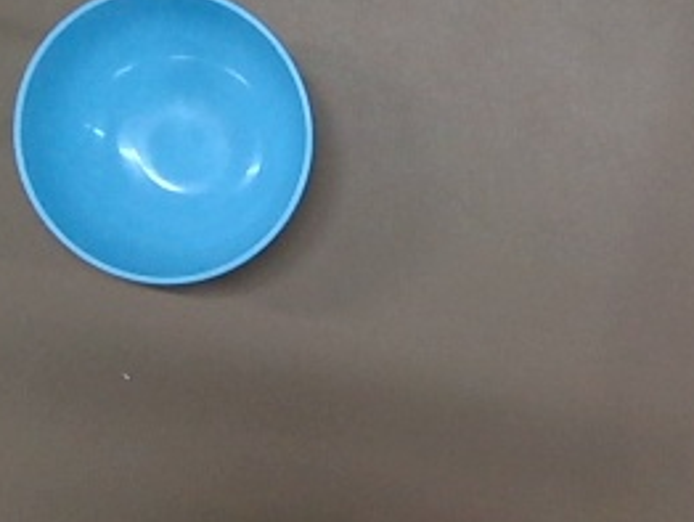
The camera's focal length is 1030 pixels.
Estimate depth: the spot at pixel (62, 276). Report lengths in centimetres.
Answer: 53 cm.
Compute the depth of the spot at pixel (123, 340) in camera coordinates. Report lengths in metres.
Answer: 0.53 m.
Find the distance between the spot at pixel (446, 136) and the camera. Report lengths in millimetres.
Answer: 517 mm.
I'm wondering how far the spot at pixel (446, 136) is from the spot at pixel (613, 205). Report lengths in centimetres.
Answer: 9 cm.
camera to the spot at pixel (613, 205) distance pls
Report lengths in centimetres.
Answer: 51 cm.
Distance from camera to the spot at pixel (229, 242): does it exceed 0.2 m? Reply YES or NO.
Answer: YES.
